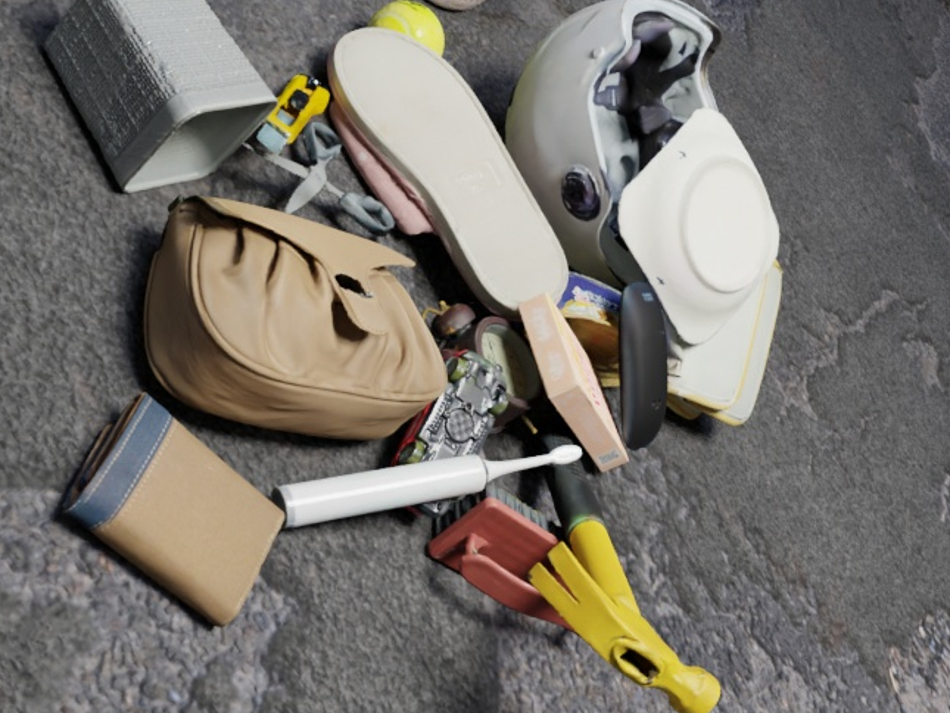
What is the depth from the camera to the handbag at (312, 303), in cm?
85.8
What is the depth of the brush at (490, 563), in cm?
93.2
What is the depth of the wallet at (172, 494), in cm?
76.2
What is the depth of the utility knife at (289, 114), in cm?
96.9
